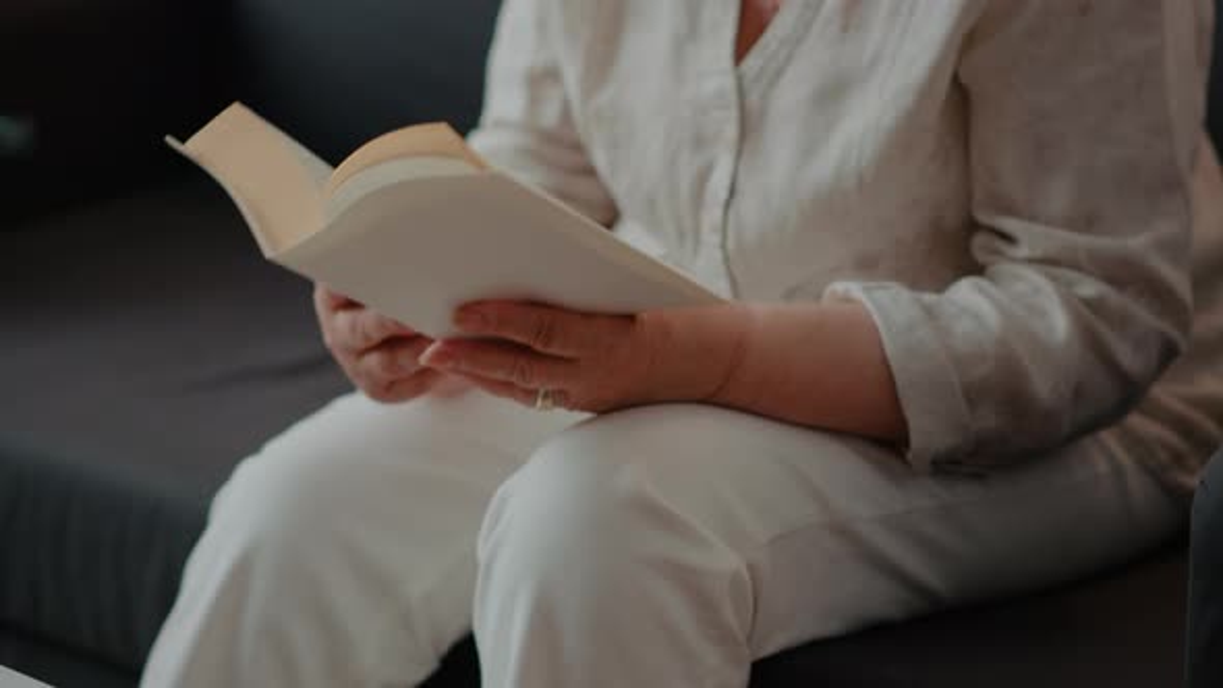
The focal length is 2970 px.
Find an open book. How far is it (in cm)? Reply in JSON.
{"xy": [423, 224], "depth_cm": 152.9}
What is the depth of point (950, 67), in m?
1.72
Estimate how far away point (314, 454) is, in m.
1.79
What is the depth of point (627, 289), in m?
1.59
